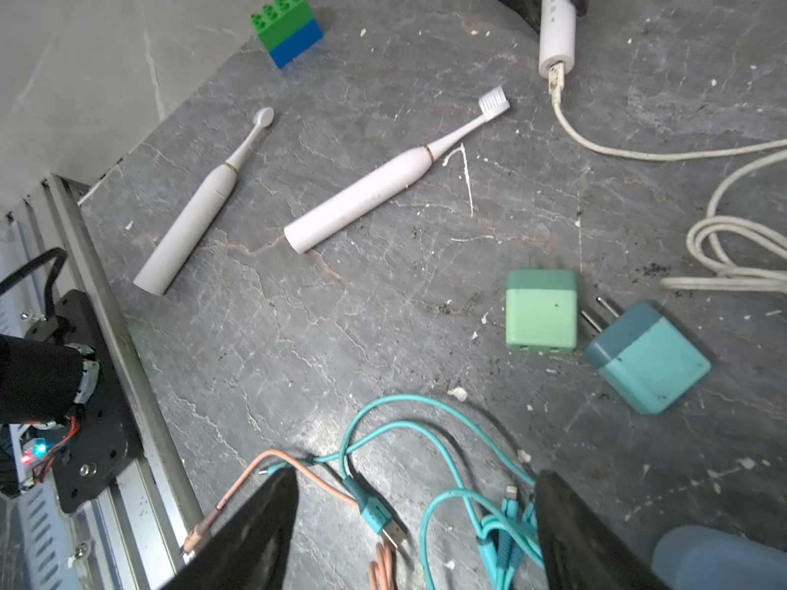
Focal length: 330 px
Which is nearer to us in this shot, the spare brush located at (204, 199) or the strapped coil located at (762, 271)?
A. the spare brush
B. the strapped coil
B
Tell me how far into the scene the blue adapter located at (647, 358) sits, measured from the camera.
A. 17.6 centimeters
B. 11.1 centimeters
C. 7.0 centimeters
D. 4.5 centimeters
A
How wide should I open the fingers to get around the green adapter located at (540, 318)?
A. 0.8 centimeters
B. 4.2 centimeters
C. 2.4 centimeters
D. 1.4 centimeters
B
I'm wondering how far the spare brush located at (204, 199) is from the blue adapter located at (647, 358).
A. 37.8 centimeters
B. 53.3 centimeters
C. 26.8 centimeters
A
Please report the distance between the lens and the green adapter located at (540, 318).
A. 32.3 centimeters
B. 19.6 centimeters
B
